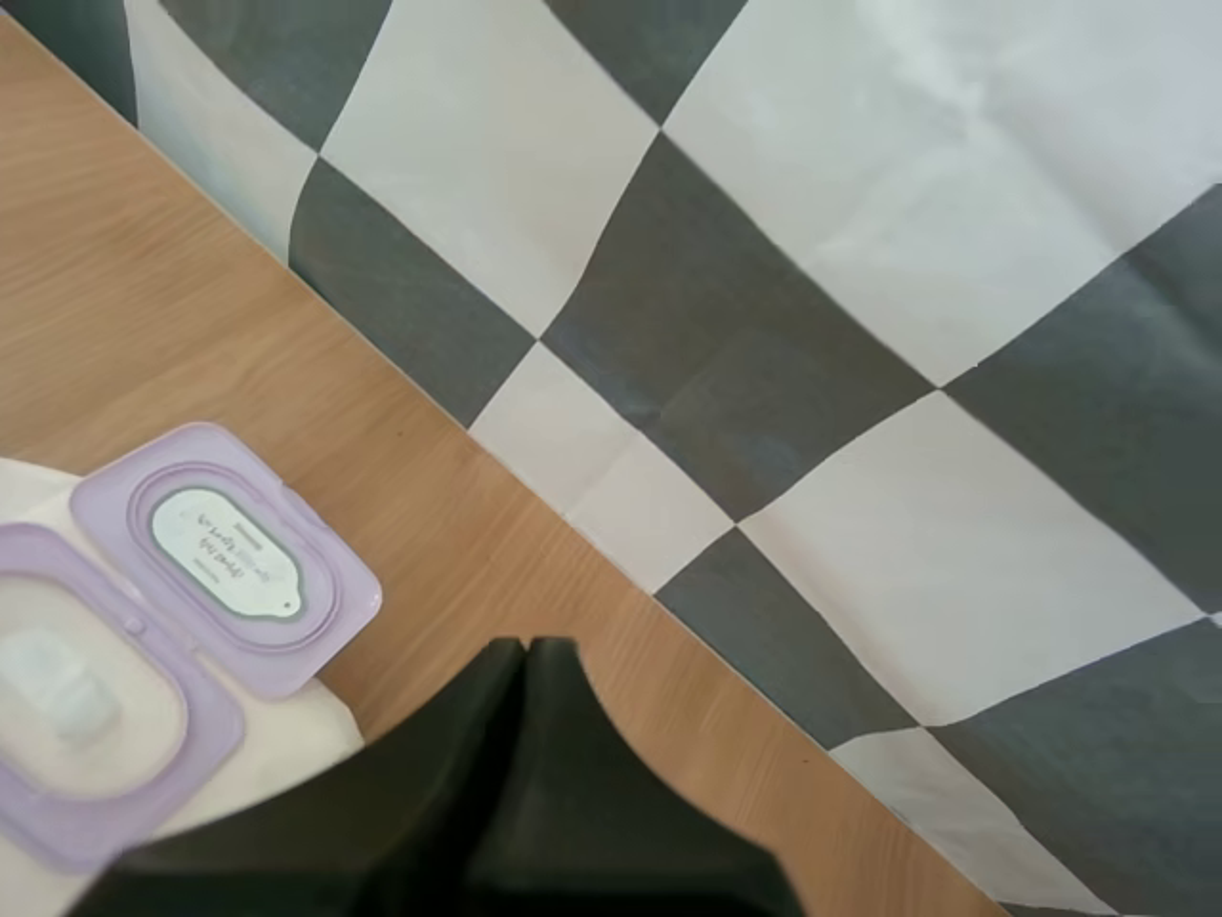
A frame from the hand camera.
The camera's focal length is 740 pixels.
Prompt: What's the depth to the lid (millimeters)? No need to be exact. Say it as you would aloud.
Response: Two hundred eighty-six millimetres.

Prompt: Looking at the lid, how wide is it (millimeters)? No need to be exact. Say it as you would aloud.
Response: Sixty-six millimetres.

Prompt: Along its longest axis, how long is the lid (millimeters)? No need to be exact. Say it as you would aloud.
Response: One hundred eight millimetres.

